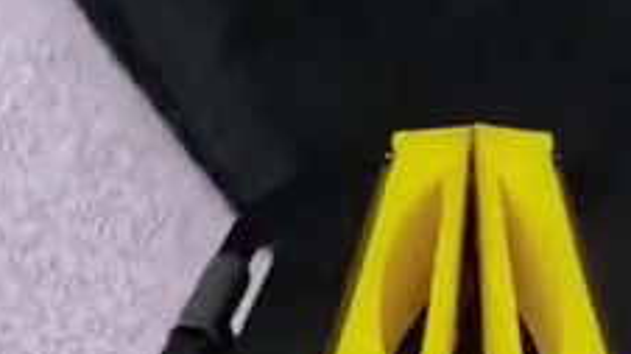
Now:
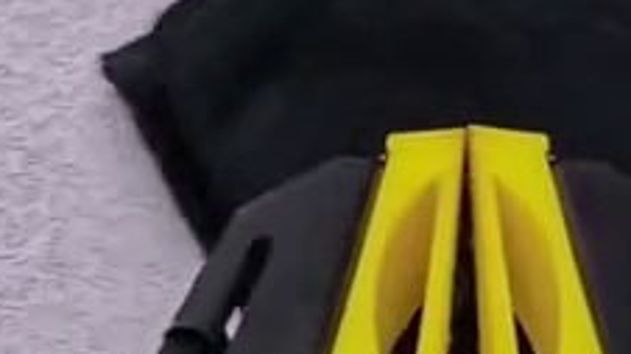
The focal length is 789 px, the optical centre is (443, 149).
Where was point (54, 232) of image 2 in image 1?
[79, 134]
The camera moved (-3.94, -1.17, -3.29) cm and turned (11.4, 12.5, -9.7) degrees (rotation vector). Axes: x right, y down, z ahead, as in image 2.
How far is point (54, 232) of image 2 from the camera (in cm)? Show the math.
Same point in image 1: (79, 134)
Lens distortion: too large to triangulate
Estimated depth ≈ 23.7 cm
